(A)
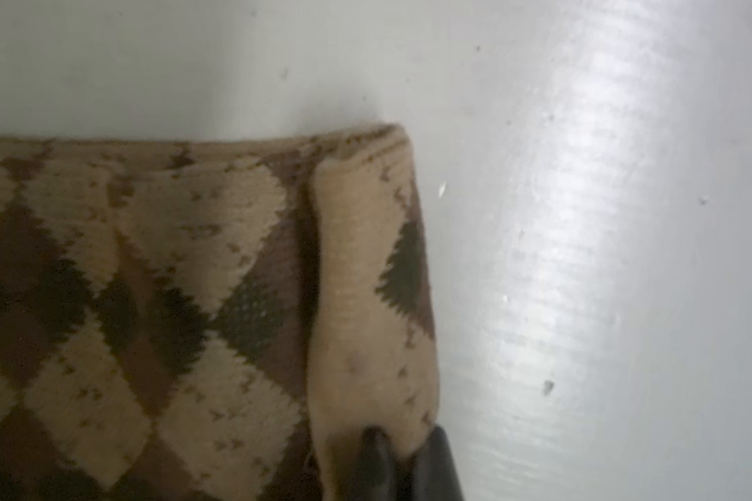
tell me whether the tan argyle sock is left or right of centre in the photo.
left

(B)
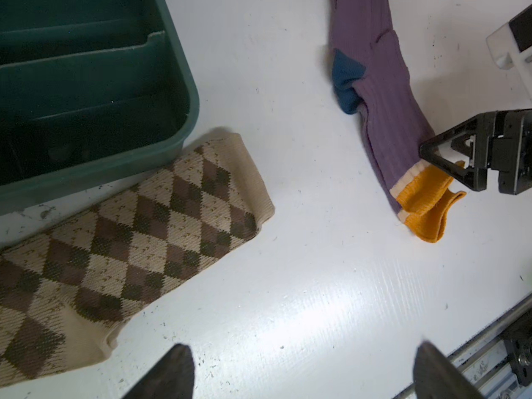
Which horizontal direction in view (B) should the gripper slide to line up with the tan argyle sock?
left

